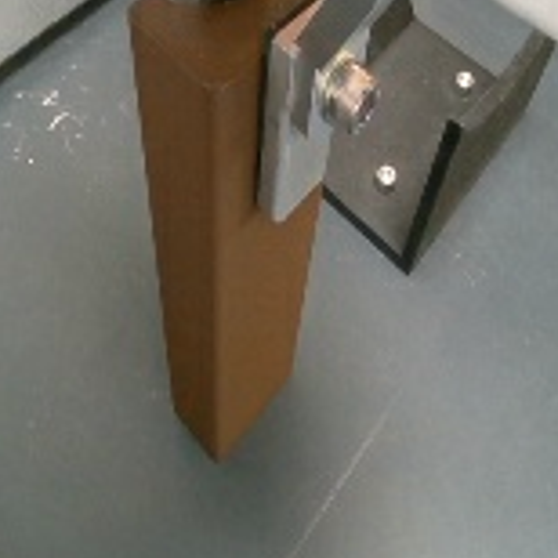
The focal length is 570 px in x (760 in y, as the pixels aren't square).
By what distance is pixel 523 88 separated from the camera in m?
0.290

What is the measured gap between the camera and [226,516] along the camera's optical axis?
0.225 m

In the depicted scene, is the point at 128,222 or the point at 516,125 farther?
the point at 516,125

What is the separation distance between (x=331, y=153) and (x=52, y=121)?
15.4 centimetres

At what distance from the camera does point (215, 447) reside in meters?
0.223

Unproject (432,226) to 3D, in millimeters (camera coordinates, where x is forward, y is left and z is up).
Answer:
(271, -71, 18)

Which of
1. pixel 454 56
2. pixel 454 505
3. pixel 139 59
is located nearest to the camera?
pixel 139 59

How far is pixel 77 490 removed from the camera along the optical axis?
0.222 m

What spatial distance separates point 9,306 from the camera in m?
0.253

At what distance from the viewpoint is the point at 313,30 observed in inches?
4.34

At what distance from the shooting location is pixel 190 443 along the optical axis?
0.236 m

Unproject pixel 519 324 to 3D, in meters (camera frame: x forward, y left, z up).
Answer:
(0.277, -0.111, -0.016)

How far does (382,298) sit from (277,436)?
0.241 feet

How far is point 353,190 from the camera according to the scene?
0.293 metres

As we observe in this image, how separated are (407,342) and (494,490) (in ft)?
0.189

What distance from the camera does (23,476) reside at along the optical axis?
222 mm

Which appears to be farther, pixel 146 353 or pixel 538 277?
pixel 538 277

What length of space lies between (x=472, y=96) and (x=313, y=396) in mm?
167

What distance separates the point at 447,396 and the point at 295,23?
0.570 feet

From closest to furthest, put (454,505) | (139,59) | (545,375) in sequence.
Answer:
(139,59), (454,505), (545,375)

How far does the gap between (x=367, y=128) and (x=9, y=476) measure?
21.8cm

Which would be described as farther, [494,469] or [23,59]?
[23,59]

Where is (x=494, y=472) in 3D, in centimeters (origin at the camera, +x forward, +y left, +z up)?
(24.5, -8.8, -6.0)
